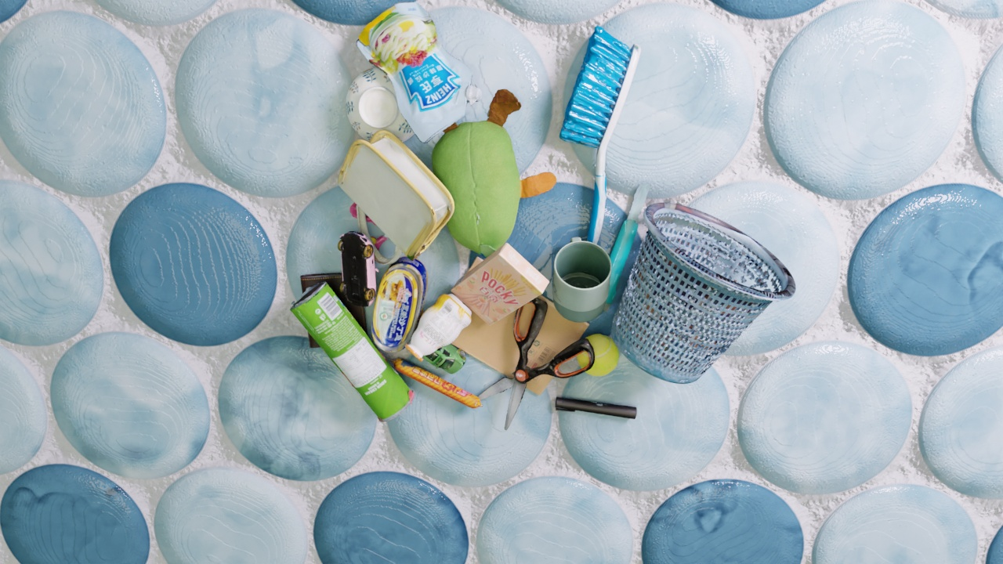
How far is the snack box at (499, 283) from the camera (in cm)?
105.4
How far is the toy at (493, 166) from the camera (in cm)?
103.5
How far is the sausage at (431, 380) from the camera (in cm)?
115.9
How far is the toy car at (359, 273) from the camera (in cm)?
108.6
